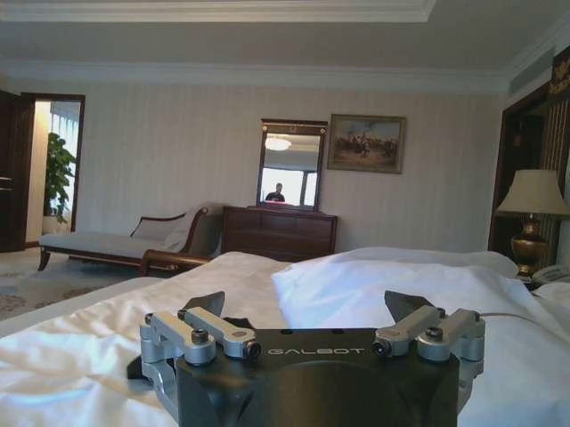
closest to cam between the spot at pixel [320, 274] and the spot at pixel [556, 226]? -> the spot at pixel [320, 274]
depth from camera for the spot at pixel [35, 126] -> 14.7 ft
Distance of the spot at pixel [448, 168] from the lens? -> 11.9 ft
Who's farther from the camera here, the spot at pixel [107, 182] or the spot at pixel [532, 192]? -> the spot at pixel [107, 182]
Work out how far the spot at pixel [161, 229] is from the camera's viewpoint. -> 13.1 ft
